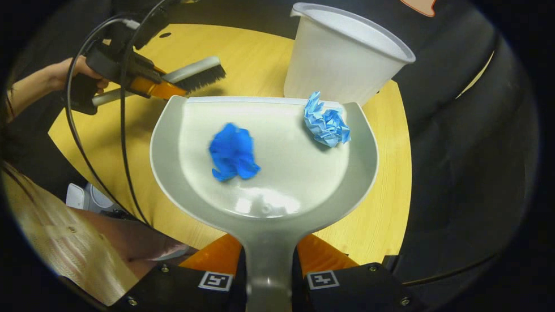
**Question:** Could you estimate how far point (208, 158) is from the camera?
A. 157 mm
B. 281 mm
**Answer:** A.

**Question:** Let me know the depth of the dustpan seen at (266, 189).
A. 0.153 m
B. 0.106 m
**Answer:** A.

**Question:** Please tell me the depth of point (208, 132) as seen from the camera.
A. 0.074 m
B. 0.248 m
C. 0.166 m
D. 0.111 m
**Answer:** C.

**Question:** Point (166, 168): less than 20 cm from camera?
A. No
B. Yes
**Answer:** B.

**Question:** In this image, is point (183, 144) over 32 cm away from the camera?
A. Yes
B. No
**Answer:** B.

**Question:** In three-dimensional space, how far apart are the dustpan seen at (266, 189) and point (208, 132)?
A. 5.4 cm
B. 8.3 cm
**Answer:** B.

